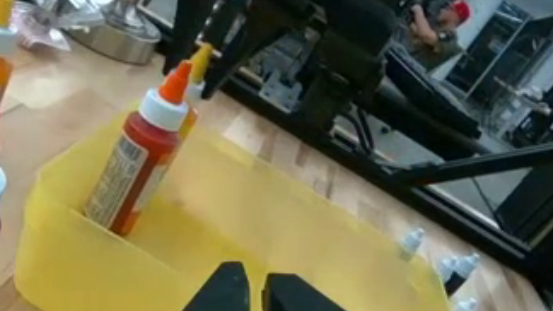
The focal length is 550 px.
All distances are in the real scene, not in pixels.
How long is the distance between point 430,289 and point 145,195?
22.5 cm

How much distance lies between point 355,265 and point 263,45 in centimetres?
19.2

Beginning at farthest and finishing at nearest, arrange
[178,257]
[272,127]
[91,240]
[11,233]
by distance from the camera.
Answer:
[272,127] → [178,257] → [11,233] → [91,240]

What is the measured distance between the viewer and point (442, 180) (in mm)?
818

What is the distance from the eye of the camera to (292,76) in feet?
2.921

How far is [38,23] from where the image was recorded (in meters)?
0.581

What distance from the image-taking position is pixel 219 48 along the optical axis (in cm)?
85.7

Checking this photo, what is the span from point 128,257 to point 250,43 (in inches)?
6.53

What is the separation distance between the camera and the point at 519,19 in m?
4.617

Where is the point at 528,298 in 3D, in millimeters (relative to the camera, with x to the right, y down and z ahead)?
(335, 193, 771)

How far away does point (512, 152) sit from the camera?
797 mm

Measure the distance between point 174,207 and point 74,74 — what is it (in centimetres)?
21.8

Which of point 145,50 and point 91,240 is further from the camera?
point 145,50

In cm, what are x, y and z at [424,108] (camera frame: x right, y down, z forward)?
(28.9, -9.1, 115.4)

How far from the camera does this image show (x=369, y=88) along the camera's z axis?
0.803m

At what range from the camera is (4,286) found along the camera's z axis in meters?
0.278

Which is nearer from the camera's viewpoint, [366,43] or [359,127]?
[366,43]

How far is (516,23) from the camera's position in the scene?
4.621m

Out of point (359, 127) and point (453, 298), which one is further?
point (359, 127)

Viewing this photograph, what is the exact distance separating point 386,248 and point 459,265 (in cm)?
18.0

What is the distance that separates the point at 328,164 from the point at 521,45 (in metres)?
4.342

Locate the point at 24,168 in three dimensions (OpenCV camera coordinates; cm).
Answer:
(-18.3, 0.9, 38.3)

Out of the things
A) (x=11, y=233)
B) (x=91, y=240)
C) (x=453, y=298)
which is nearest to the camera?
(x=91, y=240)
